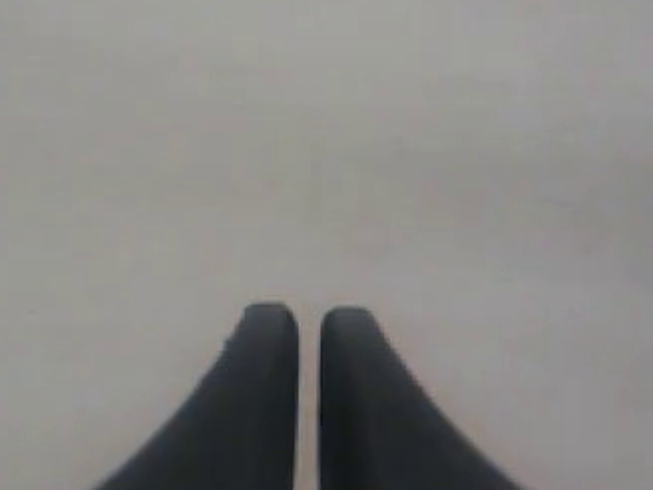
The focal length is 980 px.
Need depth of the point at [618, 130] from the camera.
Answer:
approximately 48.1 centimeters
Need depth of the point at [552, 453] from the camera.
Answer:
approximately 33.3 centimeters
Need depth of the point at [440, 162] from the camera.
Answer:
approximately 45.5 centimeters
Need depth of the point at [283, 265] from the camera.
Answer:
approximately 39.6 centimeters
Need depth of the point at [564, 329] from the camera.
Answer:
approximately 37.6 centimeters
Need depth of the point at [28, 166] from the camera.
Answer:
approximately 43.8 centimeters
